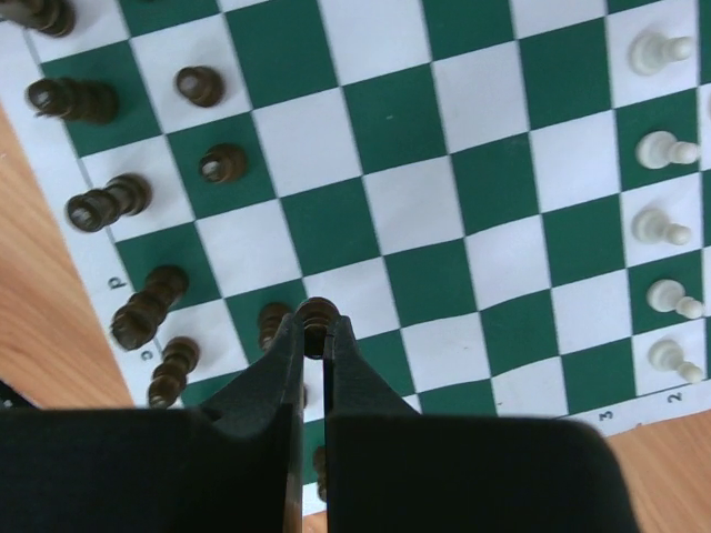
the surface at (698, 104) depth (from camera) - 0.207 m
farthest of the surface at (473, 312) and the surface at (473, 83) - The surface at (473, 312)
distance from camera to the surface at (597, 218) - 0.219 m
